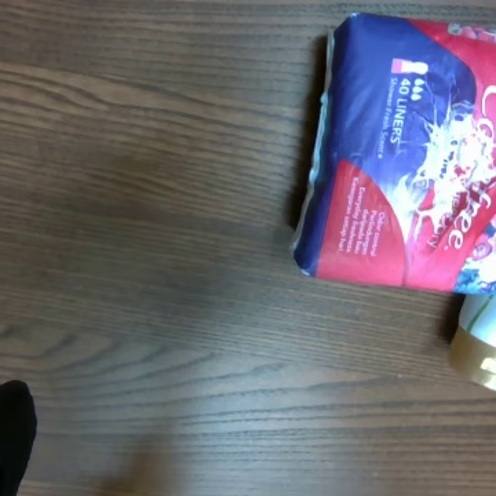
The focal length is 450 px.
Please report the left/right offset of the packet located at (453,97) from the gripper. Answer in cm. No need to be exact. Reply in plain English.
The off-center distance of the packet located at (453,97) from the gripper centerline is 9 centimetres right.

From the gripper's perspective, how far above or below its aim is the packet located at (453,97) in cm? No need to be exact. Reply in plain English.
Viewed through the wrist-mounted camera, the packet located at (453,97) is displaced vertically from the gripper's boresight by 4 centimetres up.

please estimate depth for the packet located at (453,97)
Answer in cm. No need to be exact. Reply in plain English.
Looking through the camera, the packet located at (453,97) is about 21 centimetres away.

